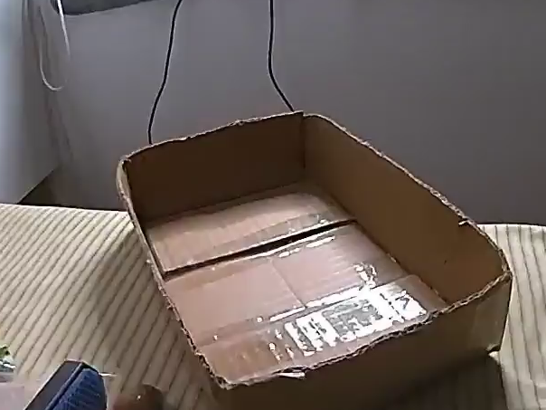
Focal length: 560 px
Query: Tell me if the cardboard box at (320, 280) is wider than 0.33 m.
(A) No
(B) Yes
Result: A
Query: Estimate depth: the cardboard box at (320, 280).
(A) 0.767 m
(B) 1.602 m
(C) 0.367 m
Result: C
